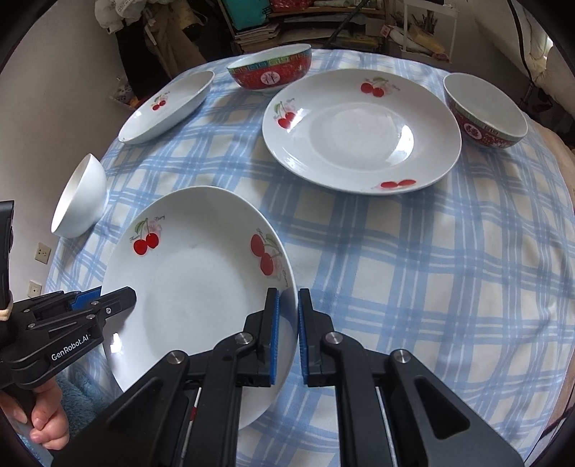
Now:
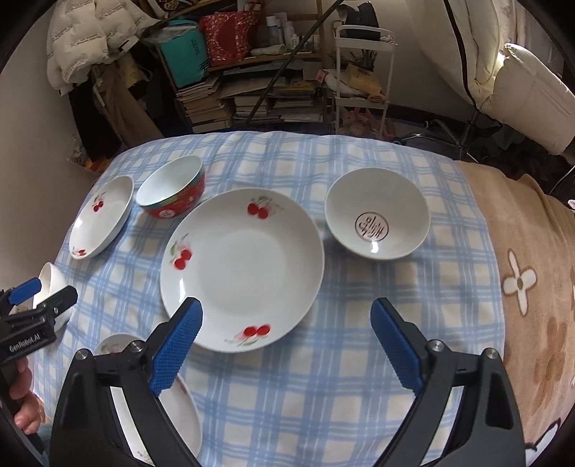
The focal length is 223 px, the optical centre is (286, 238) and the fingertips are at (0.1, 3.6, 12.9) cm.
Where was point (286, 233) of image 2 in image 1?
[407, 108]
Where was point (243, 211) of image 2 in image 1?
[356, 88]
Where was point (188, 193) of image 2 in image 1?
[299, 60]
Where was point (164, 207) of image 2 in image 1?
[270, 68]
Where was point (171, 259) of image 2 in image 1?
[275, 115]
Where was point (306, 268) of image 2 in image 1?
[438, 137]
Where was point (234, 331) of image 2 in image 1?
[367, 184]
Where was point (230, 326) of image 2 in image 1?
[359, 179]
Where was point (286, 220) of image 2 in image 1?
[406, 98]
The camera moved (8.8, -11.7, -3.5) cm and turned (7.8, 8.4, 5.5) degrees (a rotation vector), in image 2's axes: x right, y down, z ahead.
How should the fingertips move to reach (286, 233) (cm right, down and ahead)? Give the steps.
In image 1: (407, 108)
Lens distortion: too large to triangulate
Depth by eye: about 25.6 cm
Right of the camera = (x - centre x) * depth / focal length = (286 - 286) * 25.6 / 223 = 0.0 cm
Down from the camera = (y - centre y) * depth / focal length = (233 - 238) * 25.6 / 223 = -0.6 cm
Offset = (right, down, depth) - fingertips = (0.0, -0.6, 25.6) - (0.1, 3.6, 12.9) = (-0.1, -4.2, 12.7) cm
Between the fingers? no
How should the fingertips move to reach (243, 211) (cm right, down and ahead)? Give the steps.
In image 1: (356, 88)
Lens distortion: too large to triangulate
Depth by eye: about 27.5 cm
Right of the camera: about -5.5 cm
Down from the camera: about -3.4 cm
Offset = (right, down, depth) - fingertips = (-5.5, -3.4, 27.5) - (0.1, 3.6, 12.9) = (-5.6, -7.0, 14.6) cm
Between the fingers? no
